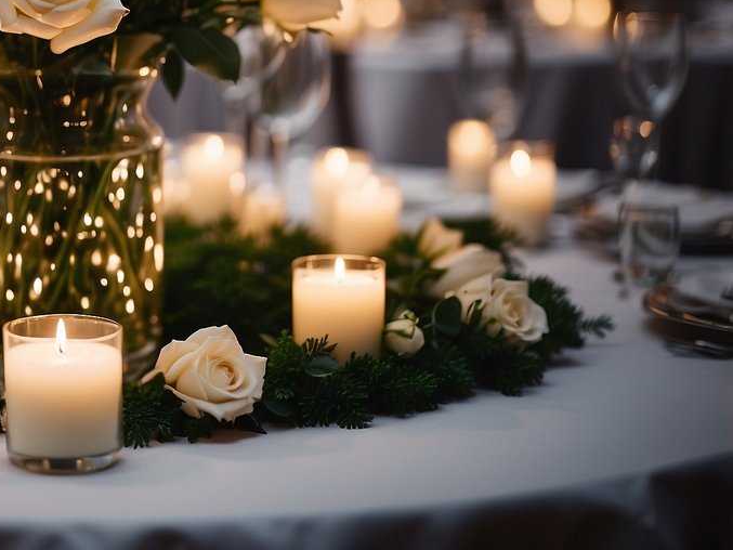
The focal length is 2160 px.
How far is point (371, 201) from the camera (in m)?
1.806
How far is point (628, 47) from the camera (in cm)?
188.8
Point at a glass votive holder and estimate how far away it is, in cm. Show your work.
Location: (63, 393)
Opposite edges: (61, 315), (66, 473)
Size in the image = sqrt((66 - 61)^2 + (473 - 315)^2) = 158 px
Physical size: about 9.8 cm
Distance from the camera = focal length * physical size / size in the image = 2160 * 9.8 / 158 = 134.0 cm
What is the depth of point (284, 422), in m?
1.447
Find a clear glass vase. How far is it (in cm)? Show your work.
Location: (65, 191)
Opposite edges: (25, 67), (130, 366)
Size in the image = sqrt((130 - 25)^2 + (366 - 67)^2) = 317 px
Physical size: about 23.2 cm
Distance from the camera = focal length * physical size / size in the image = 2160 * 23.2 / 317 = 158.1 cm
